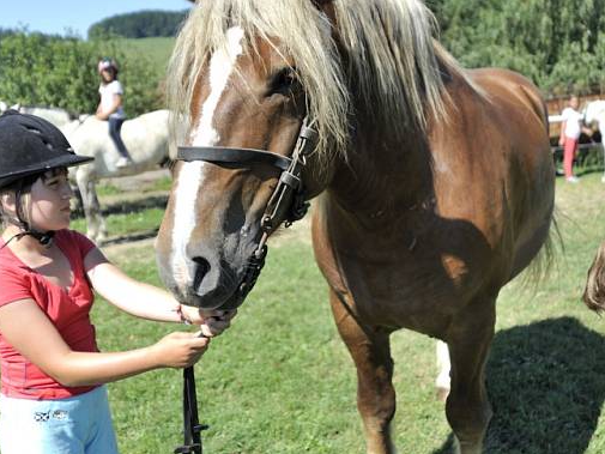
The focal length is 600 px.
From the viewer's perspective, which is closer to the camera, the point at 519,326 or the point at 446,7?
the point at 519,326

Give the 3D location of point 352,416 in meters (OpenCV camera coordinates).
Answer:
(0.32, 1.18, 3.77)

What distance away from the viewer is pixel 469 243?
2.28m

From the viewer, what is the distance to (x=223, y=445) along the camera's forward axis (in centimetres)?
355

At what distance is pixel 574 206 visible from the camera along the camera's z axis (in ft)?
29.9

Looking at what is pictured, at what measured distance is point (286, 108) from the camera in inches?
63.3

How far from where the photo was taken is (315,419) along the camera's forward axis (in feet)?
12.3

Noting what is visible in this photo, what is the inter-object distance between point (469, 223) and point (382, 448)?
1.24 meters

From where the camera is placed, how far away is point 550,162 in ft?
12.1

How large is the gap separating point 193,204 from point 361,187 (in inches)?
30.0

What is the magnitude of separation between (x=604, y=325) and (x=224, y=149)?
161 inches

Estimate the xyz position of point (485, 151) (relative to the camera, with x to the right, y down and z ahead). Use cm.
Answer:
(77, -32, 246)

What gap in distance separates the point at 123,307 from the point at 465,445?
164 centimetres

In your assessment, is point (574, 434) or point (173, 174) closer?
point (173, 174)

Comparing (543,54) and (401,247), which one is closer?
(401,247)

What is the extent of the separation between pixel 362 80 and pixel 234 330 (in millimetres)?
3777

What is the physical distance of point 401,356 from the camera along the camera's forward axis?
461 cm

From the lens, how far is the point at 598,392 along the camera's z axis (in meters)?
3.65

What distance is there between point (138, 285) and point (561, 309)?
3980 mm

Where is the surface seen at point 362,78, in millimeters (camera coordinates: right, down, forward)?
(194, -481, 1923)

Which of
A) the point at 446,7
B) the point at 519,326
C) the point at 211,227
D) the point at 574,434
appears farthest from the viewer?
the point at 446,7

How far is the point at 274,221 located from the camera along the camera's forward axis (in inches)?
64.4

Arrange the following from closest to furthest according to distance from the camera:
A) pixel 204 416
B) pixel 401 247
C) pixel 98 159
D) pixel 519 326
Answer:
pixel 401 247 → pixel 204 416 → pixel 519 326 → pixel 98 159
